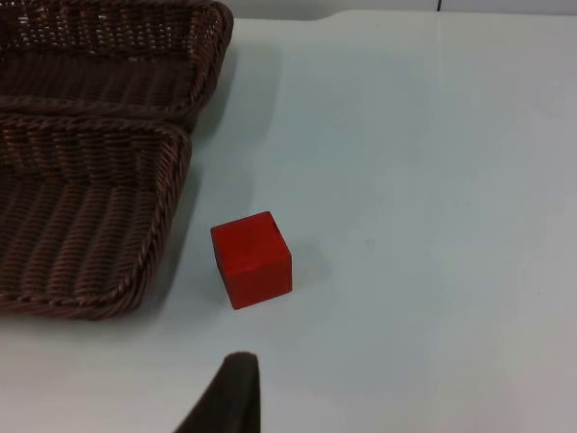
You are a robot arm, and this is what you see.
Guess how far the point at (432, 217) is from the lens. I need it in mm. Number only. 512
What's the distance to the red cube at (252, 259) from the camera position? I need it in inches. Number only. 16.8
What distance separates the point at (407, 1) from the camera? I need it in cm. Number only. 73.2
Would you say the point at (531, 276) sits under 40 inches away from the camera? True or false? true
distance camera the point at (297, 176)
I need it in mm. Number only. 552
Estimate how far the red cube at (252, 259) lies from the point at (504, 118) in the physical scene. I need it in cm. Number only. 32.3
